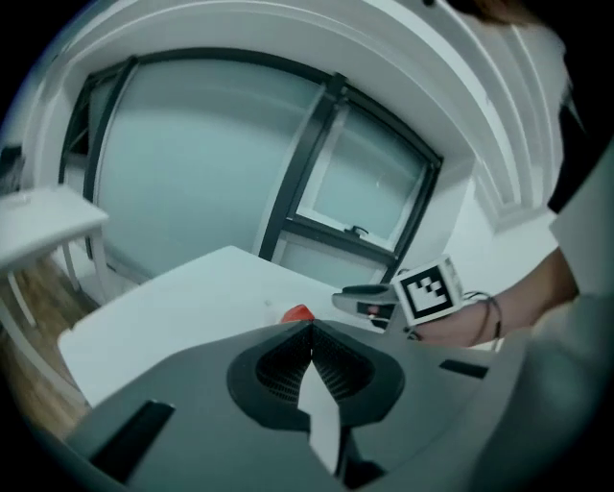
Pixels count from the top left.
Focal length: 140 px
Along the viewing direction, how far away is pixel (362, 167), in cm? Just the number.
76.1
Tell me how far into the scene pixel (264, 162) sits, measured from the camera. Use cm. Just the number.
67.5
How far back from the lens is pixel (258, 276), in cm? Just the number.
44.8
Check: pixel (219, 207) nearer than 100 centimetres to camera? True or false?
true
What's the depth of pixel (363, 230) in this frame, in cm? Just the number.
88.3
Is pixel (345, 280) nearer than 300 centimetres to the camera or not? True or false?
true
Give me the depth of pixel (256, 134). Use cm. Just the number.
61.6
